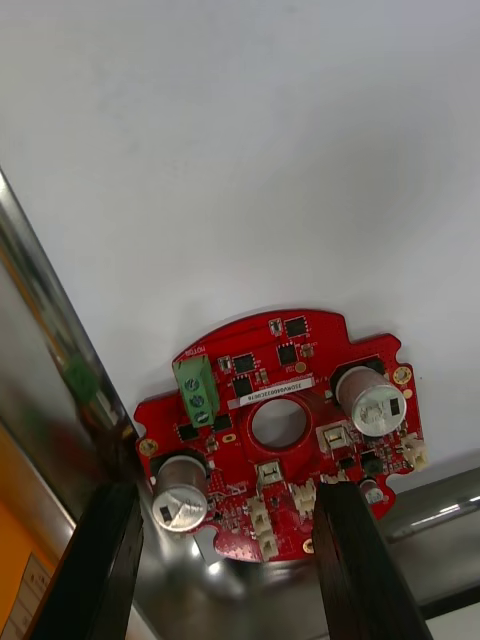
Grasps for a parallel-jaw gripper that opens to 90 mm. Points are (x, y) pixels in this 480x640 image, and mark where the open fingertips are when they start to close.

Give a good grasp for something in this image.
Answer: [[119, 476], [239, 483]]

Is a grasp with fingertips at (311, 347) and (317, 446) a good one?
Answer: No

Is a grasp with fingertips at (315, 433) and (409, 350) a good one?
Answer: Yes

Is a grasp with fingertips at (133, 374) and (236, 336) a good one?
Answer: No

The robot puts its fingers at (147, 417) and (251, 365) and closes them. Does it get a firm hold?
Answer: Yes

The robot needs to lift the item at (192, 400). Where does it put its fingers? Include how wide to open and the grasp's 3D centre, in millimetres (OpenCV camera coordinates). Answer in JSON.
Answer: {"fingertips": [[147, 408], [249, 373]], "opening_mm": 33, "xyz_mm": [-10, 24, 119]}

